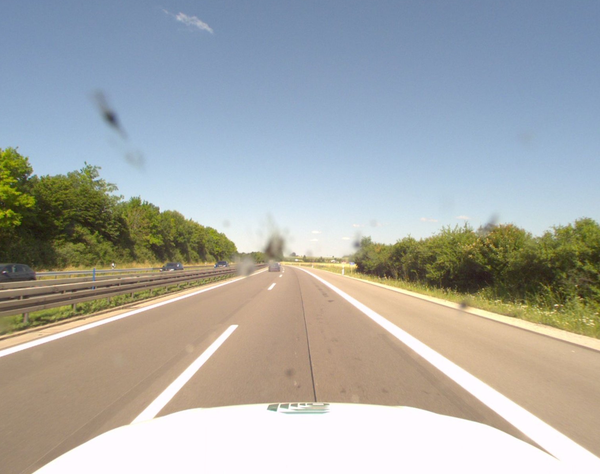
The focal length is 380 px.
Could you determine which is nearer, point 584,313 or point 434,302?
point 584,313

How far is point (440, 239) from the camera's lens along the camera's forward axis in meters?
21.7

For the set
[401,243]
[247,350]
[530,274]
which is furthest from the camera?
[401,243]

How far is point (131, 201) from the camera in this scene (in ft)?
224

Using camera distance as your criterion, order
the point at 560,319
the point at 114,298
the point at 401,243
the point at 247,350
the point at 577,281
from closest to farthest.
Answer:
the point at 247,350
the point at 560,319
the point at 577,281
the point at 114,298
the point at 401,243

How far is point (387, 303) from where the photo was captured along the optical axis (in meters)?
13.4

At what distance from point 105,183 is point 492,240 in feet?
166

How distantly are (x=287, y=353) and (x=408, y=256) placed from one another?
24395 millimetres

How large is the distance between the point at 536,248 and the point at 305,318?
8.59 m

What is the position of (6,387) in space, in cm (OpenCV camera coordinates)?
(-366, 185, 460)

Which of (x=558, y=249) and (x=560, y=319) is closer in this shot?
(x=560, y=319)

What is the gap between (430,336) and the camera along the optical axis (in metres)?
7.49

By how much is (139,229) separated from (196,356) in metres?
65.4

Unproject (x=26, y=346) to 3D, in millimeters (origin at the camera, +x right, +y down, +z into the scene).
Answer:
(-5109, 2016, 6944)

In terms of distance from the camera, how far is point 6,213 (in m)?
29.3

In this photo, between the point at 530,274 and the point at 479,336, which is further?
the point at 530,274

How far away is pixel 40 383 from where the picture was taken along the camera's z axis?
4741 millimetres

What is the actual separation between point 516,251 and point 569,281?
2.95m

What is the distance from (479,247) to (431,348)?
481 inches

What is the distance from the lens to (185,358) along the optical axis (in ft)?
19.4

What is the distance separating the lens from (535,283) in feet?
47.6

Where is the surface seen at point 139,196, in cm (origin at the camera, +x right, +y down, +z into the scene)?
(-2871, -698, 6832)

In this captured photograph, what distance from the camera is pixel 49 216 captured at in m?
39.9
